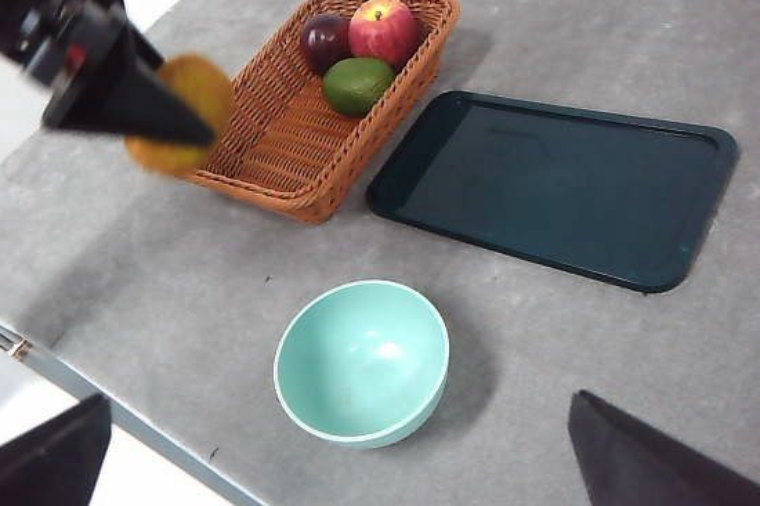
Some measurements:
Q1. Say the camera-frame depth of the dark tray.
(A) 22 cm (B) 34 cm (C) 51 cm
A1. (C) 51 cm

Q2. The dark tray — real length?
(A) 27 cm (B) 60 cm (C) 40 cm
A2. (A) 27 cm

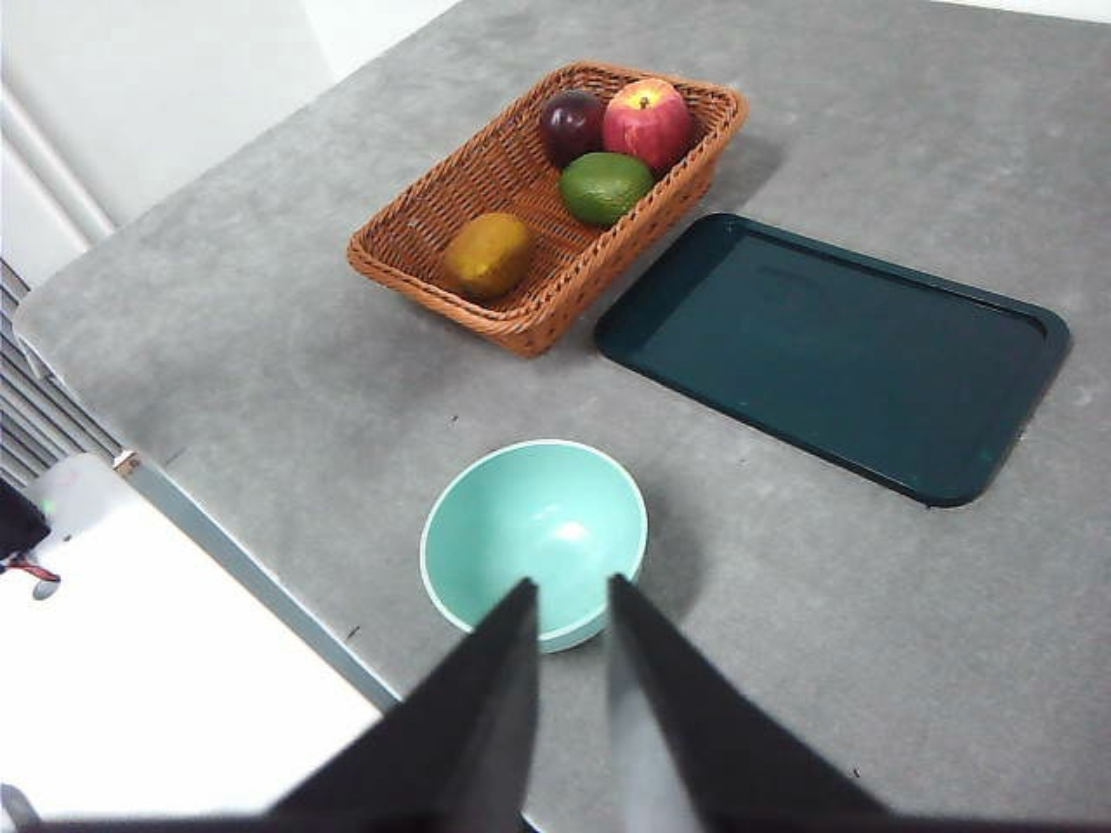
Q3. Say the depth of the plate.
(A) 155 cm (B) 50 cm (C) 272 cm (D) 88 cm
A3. (B) 50 cm

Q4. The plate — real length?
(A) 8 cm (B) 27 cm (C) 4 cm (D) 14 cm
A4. (B) 27 cm

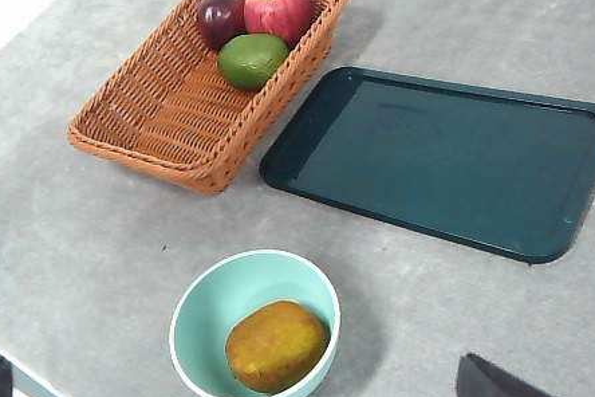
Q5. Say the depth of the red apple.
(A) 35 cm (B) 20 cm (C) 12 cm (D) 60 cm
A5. (D) 60 cm

